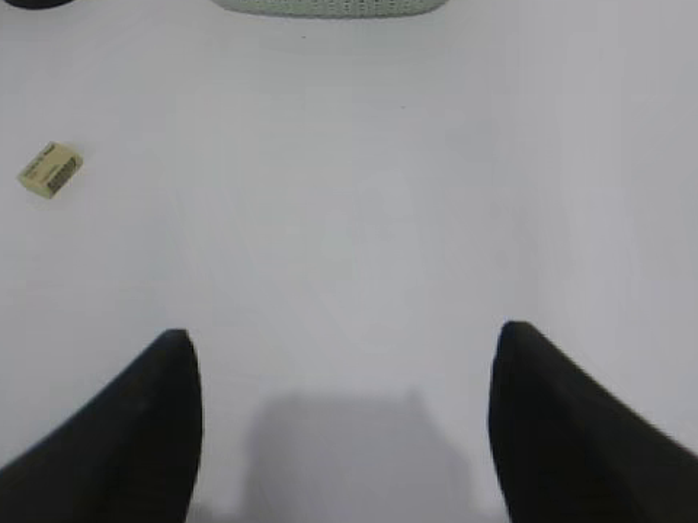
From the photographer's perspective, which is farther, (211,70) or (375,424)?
(211,70)

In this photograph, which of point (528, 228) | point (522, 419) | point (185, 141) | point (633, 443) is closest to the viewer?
point (633, 443)

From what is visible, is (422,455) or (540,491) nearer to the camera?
(540,491)

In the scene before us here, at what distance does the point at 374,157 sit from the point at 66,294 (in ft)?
0.629

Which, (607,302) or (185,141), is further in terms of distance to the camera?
(185,141)

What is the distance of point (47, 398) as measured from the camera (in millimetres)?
362

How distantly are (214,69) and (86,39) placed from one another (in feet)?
0.333

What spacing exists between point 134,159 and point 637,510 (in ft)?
1.364

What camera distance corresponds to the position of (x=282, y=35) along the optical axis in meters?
0.496

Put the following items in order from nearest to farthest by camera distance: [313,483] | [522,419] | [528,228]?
1. [522,419]
2. [313,483]
3. [528,228]

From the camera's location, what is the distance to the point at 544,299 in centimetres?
37.2

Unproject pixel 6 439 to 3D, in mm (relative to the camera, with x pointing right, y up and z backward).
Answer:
(-165, -86, -352)

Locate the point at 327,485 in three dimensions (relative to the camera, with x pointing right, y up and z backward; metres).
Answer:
(-0.010, -0.102, -0.330)

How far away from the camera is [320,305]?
0.379 meters

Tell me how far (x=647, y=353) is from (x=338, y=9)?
1.019 feet

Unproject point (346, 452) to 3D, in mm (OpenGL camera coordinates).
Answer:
(-1, -89, -337)

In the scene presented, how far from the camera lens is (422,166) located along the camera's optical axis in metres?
0.424

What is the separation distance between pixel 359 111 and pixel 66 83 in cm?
20.2

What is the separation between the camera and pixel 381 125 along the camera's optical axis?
444 mm

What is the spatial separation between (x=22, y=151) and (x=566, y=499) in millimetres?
442

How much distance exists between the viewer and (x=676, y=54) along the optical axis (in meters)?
0.461

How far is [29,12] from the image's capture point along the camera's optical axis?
0.525 metres

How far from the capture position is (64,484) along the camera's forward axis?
7.7cm
